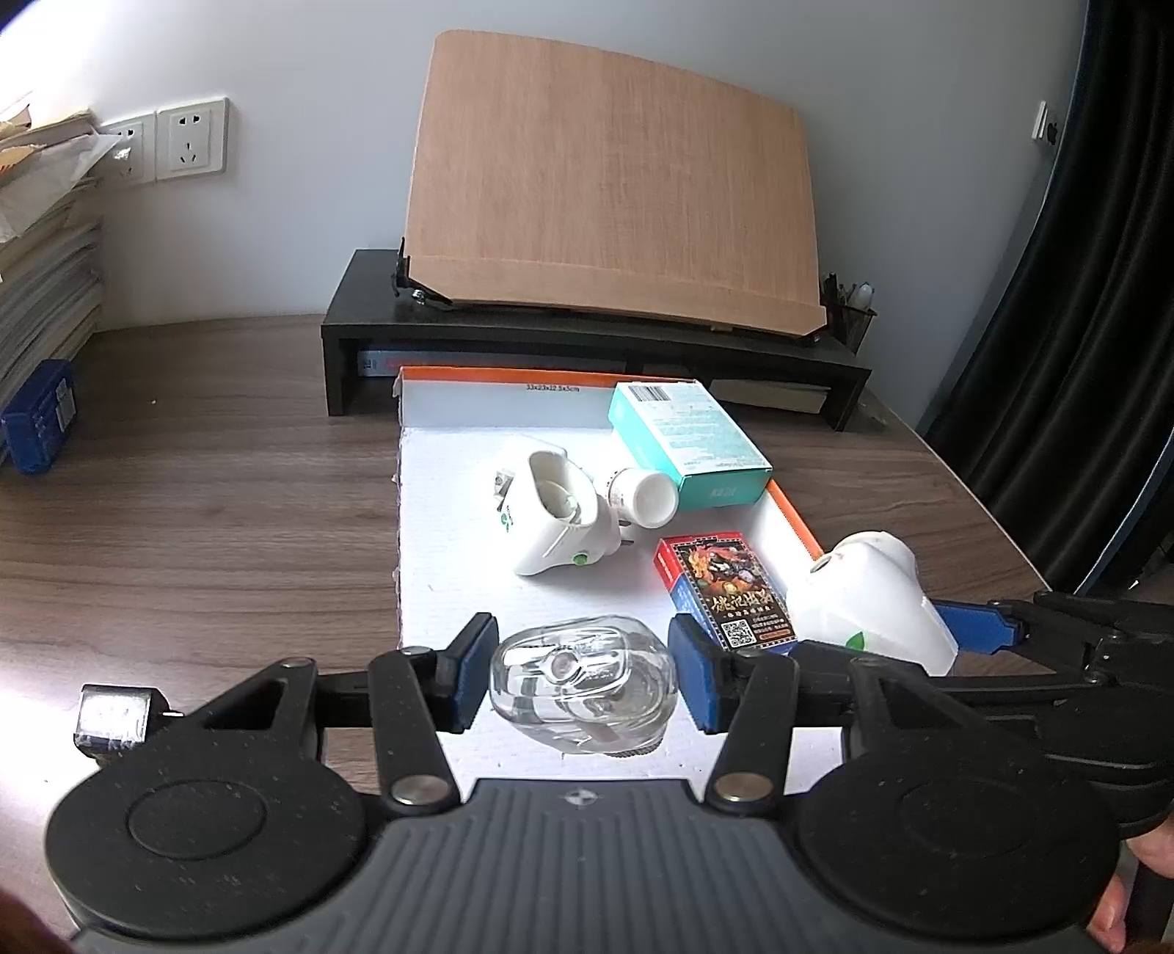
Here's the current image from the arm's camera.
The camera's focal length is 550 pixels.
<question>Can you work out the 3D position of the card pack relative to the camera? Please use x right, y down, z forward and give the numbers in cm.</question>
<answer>(7.8, 5.1, 29.2)</answer>
